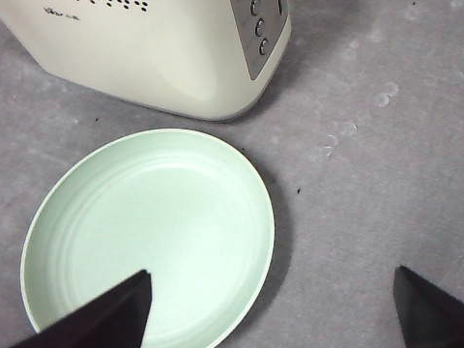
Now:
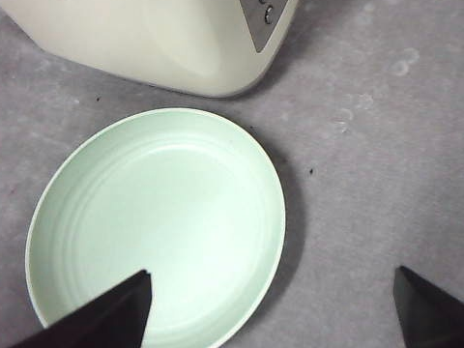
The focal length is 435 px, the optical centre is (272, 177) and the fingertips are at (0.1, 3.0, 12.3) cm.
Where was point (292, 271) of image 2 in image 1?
[279, 283]
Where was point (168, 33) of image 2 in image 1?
[171, 59]
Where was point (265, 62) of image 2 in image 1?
[258, 89]
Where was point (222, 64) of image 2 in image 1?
[218, 90]
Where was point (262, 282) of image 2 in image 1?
[251, 292]
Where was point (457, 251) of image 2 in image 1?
[432, 266]
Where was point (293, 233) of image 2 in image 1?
[280, 248]
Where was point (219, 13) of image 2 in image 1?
[220, 42]
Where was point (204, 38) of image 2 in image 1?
[204, 64]
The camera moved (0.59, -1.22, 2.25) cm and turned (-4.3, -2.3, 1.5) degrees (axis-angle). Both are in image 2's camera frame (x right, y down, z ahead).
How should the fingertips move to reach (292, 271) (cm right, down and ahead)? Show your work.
In image 1: (279, 283)
Lens distortion: small
With the camera's turn undone = (279, 283) rotated by (4.3, 2.3, -1.5) degrees = (299, 249)
Shift in y = 249 - 271 = -22 px
Pixels from centre = 249 - 177 = 72 px
Depth = (focal length * move down - pixels from centre * move ahead) / shift = (435 * (-1.22) - 72 * 2.25) / (-22) = (-530.7 - 162) / (-22) = -692.7 / (-22) = 31.5 cm
Right of the camera = (x - centre x) * depth / focal length = (292 - 272) * 31.5 / 435 = 1.4 cm
Down from the camera = (y - centre y) * depth / focal length = (271 - 177) * 31.5 / 435 = 6.8 cm
From the fingertips = (right, down, depth) - fingertips = (1.4, 6.8, 31.5) - (0.1, 3.0, 12.3) = (1.3, 3.8, 19.2) cm
Is that point where the fingertips would close? no
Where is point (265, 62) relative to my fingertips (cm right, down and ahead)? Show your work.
In image 1: (258, 89)
Lens distortion: small
With the camera's turn undone = (258, 89) rotated by (4.3, 2.3, -1.5) degrees = (273, 55)
Shift in x = 273 - 265 = 8 px, too small to triangulate
Estimated depth: about 35.9 cm
Right of the camera = (x - centre x) * depth / focal length = (265 - 272) * 35.9 / 435 = -0.6 cm
Down from the camera = (y - centre y) * depth / focal length = (62 - 177) * 35.9 / 435 = -9.5 cm
From the fingertips = (right, down, depth) - fingertips = (-0.6, -9.5, 35.9) - (0.1, 3.0, 12.3) = (-0.7, -12.5, 23.6) cm
Is that point where the fingertips would close? no
